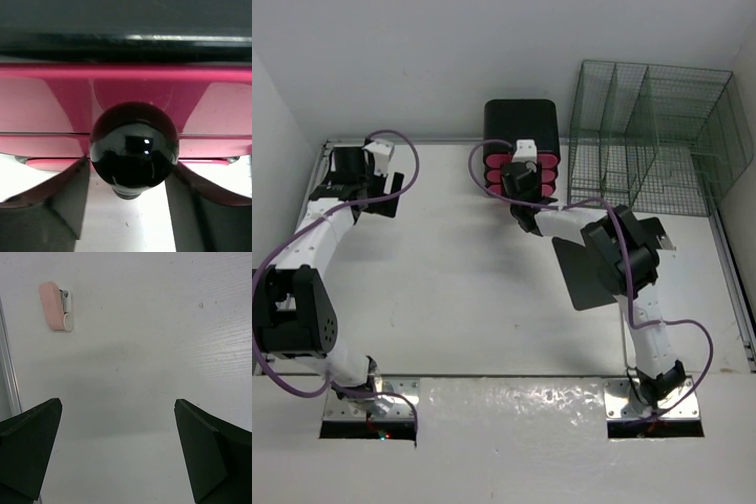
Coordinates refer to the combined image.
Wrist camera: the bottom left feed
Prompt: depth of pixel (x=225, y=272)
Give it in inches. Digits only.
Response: 10

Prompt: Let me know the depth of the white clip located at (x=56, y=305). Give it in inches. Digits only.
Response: 11

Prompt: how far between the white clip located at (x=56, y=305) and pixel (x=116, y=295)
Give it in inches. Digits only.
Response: 3

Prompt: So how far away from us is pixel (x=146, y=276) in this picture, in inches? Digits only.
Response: 11

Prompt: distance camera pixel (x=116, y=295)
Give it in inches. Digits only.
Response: 11

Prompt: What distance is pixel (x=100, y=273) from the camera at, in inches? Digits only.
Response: 12

